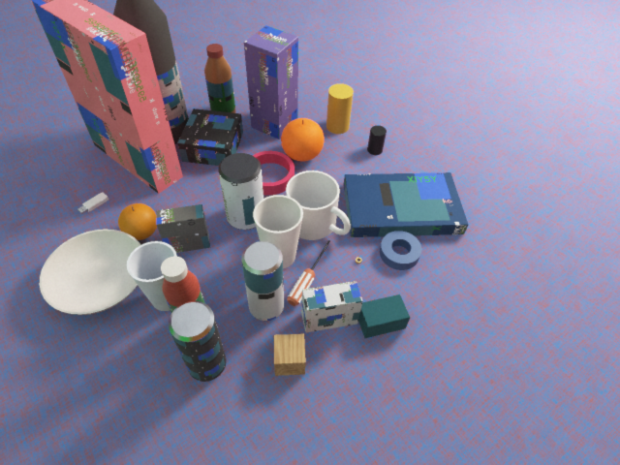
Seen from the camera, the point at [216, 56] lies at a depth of 875 millimetres.
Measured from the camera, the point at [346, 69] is 1105 millimetres away.
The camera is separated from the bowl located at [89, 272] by 736 millimetres.
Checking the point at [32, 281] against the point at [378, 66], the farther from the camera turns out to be the point at [378, 66].
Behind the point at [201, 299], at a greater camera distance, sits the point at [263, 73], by 211 millimetres.
